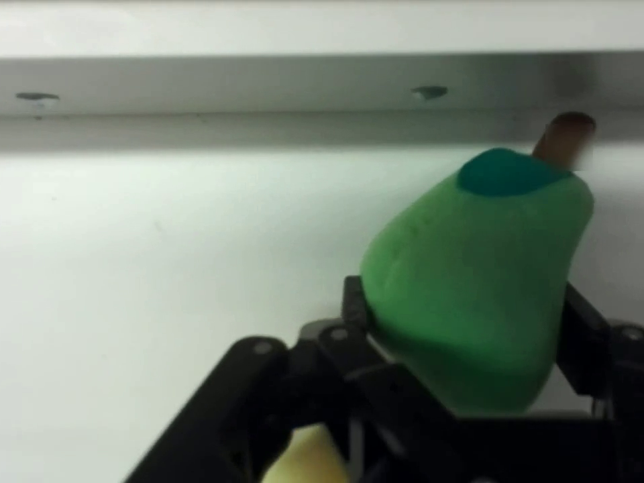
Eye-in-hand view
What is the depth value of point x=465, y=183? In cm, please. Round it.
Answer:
15cm
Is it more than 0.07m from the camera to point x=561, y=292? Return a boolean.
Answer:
true
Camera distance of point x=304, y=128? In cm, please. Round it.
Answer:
17cm
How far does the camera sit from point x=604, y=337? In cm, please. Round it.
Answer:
12cm
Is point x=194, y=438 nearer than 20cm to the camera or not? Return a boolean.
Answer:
true
